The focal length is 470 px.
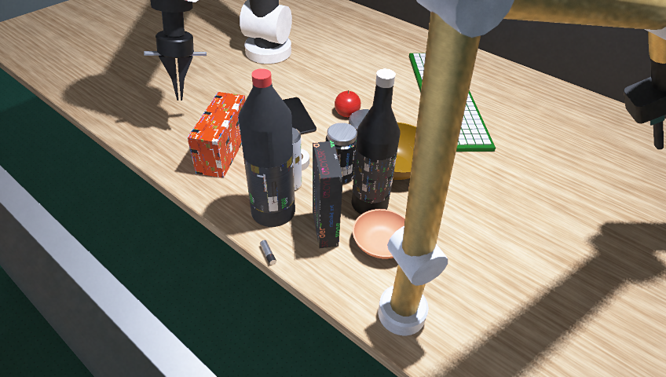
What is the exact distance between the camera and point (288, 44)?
1.353m

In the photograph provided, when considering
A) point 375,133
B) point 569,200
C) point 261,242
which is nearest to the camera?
point 375,133

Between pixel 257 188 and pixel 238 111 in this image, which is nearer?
pixel 257 188

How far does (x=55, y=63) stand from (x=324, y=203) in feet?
3.255

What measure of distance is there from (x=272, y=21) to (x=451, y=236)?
753 millimetres

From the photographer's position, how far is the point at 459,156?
1077 mm

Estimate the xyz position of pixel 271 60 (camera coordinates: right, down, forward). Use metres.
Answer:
(-0.174, -0.363, 1.328)

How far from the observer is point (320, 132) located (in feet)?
3.691

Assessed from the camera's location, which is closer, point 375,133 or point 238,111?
point 375,133

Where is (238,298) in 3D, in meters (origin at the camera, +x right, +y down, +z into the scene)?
(-0.378, 0.437, 1.875)

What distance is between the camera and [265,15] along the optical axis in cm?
126.1

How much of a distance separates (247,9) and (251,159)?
65.4 centimetres

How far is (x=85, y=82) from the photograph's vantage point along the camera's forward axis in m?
1.244

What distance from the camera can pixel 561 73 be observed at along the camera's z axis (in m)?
1.317

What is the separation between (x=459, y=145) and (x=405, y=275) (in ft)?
1.651

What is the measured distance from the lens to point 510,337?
761 mm

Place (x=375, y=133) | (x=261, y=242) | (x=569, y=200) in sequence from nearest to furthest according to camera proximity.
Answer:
(x=375, y=133) < (x=261, y=242) < (x=569, y=200)

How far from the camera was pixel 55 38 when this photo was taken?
140.6 cm

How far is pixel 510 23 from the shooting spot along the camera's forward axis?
1337 millimetres

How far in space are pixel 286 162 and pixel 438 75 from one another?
16.84 inches

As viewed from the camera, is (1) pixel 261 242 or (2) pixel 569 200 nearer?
(1) pixel 261 242

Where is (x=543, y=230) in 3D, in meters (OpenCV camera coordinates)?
(0.414, 0.083, 0.926)

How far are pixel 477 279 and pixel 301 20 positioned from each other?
106.7cm
